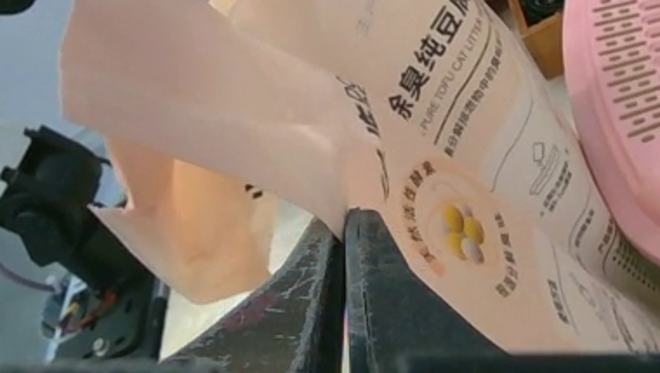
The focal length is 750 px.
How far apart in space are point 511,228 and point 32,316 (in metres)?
0.641

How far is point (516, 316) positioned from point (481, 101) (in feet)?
0.254

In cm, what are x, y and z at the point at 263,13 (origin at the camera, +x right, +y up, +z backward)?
(-1.7, 4.5, -19.0)

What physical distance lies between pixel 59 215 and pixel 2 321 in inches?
8.70

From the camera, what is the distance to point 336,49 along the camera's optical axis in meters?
0.206

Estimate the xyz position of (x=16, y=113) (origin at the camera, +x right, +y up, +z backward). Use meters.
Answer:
(-0.399, 0.095, -0.973)

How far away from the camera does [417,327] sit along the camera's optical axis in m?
0.089

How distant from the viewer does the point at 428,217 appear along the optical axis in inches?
7.51

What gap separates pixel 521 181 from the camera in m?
0.266

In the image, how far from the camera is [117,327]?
0.650 m

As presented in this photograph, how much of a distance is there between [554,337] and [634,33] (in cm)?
24.3

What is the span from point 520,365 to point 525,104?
246 millimetres

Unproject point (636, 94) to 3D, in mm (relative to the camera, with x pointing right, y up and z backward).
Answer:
(155, 47, -369)

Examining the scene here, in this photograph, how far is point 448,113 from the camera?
0.235m

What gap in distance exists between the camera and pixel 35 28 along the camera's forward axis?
893mm

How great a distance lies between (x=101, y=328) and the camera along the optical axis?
0.664 metres

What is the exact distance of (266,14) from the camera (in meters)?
0.191
